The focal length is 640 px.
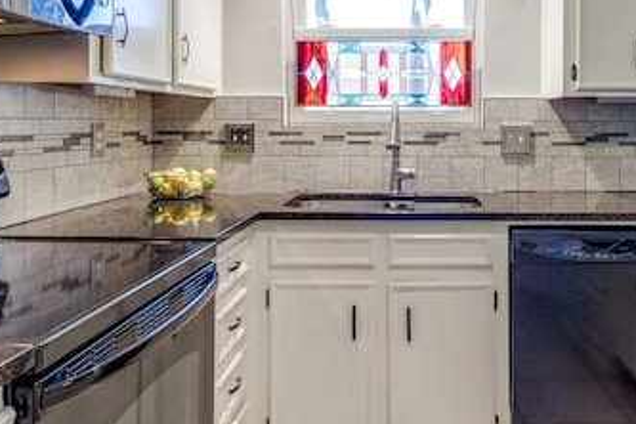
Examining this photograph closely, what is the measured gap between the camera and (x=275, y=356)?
2.27 meters

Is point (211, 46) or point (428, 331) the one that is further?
point (211, 46)

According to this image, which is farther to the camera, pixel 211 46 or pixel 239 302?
pixel 211 46

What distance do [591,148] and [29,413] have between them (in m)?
2.29

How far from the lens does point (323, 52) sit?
283 centimetres

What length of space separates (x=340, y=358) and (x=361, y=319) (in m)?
0.15

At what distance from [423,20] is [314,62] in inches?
20.5

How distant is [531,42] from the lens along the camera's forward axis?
260 centimetres

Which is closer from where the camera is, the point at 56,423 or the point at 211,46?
the point at 56,423

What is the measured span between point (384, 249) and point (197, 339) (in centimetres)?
77

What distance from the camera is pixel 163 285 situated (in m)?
1.38

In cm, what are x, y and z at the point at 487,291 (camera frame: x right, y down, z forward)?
(58, 27, 216)

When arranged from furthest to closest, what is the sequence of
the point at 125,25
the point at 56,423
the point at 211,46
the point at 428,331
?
the point at 211,46
the point at 428,331
the point at 125,25
the point at 56,423

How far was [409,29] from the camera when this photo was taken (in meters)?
2.76

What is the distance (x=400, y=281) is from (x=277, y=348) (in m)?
0.47

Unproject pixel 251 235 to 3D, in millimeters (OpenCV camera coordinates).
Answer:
(-213, 73, 2210)

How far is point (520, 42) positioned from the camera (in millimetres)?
2603

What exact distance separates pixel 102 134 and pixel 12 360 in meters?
1.65

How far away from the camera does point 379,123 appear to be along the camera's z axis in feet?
8.95

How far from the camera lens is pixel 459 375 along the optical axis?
7.24ft

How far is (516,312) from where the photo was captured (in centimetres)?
213

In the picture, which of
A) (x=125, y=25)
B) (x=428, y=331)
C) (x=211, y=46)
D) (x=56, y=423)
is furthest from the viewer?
(x=211, y=46)

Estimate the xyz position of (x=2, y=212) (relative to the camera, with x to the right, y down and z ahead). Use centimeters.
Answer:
(-84, -1, 188)
